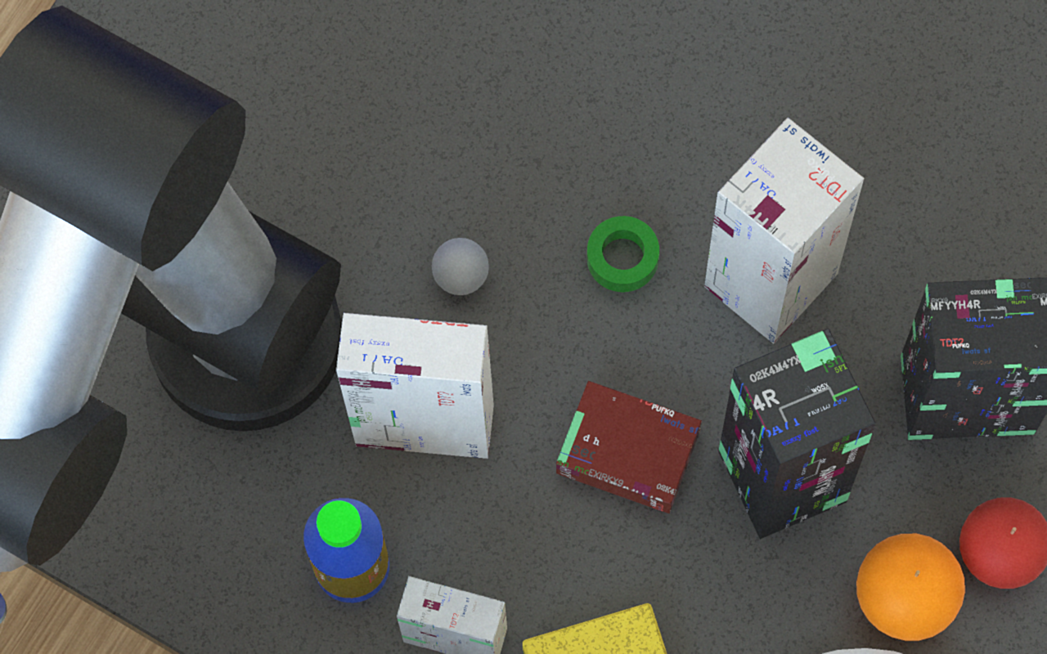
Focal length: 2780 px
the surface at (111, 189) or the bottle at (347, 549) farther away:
the bottle at (347, 549)
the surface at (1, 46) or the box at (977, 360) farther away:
the surface at (1, 46)
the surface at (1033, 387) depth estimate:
1.94 m
